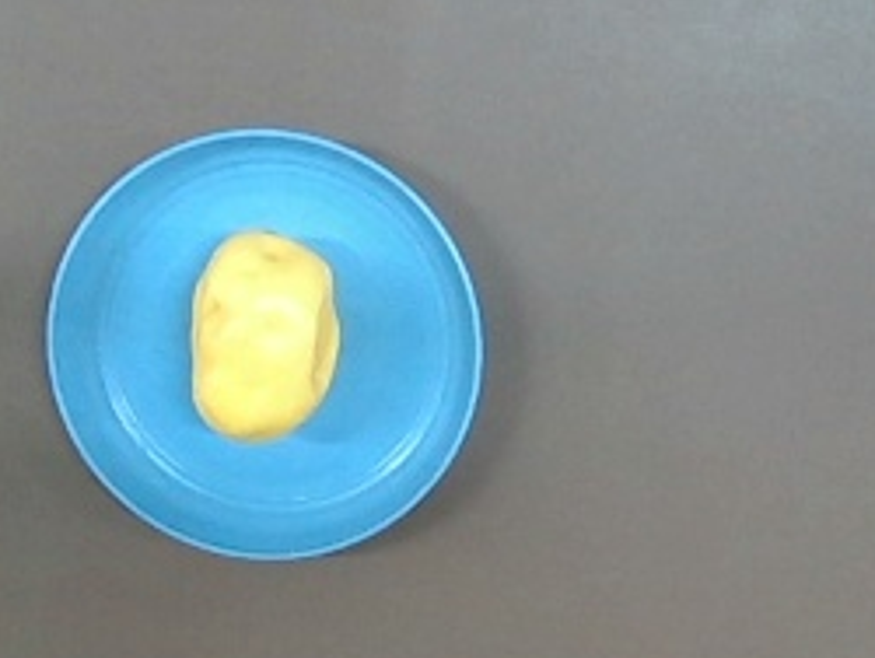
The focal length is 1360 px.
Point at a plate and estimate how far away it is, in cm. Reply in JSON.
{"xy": [313, 491], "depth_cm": 64.4}
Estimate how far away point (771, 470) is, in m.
0.649
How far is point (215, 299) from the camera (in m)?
0.593
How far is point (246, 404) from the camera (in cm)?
59.3
